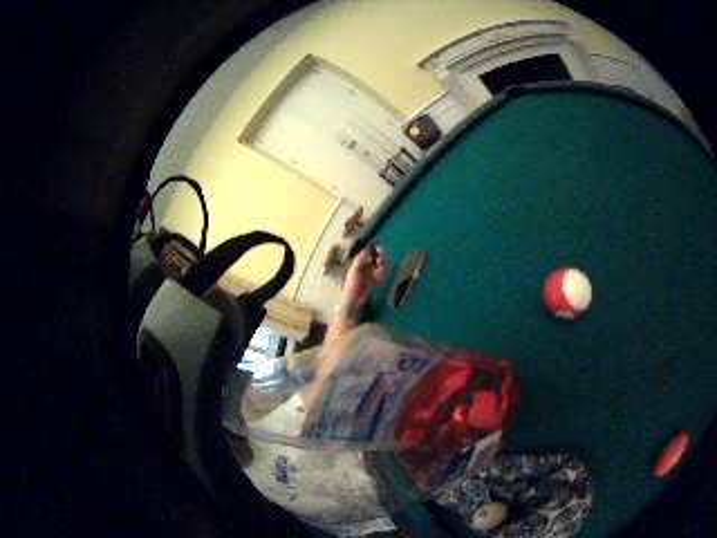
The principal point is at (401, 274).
farther one between the spot at 431,252 and the spot at 413,184 = the spot at 413,184
the spot at 491,283 depth value = 0.26 metres
closer to viewer the spot at 319,317 vs the spot at 473,178 = the spot at 473,178
the spot at 294,323 depth value = 2.07 metres
the spot at 319,317 to the spot at 413,184 straight line = 2.64 metres
depth of the spot at 554,247 = 0.20 metres
